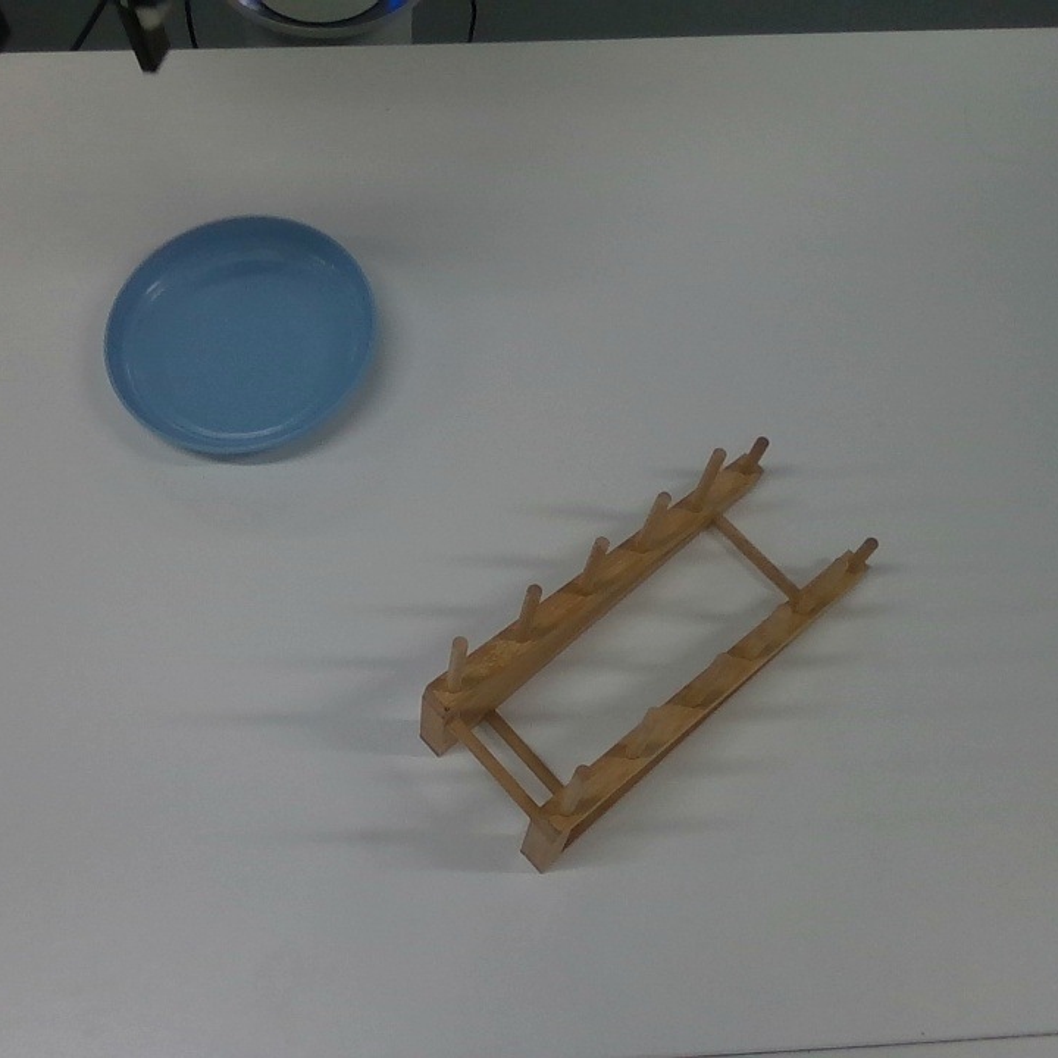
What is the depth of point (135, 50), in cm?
63.7
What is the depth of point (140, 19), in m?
0.624
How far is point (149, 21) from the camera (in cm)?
62.3
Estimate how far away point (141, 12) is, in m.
0.619
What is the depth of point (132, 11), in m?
0.621
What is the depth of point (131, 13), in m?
0.621
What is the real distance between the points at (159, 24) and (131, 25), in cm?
1.6
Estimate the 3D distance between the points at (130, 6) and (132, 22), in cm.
1.3
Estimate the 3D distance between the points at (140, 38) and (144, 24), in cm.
0.8
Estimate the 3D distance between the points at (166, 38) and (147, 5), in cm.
2.3
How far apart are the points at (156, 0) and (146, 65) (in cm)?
4.4
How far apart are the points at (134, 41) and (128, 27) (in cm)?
0.9
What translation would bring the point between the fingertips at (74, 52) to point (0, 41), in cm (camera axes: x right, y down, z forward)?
-4.1, -0.9, 1.0
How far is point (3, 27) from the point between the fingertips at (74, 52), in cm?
4.4
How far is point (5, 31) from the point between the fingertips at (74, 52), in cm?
4.4
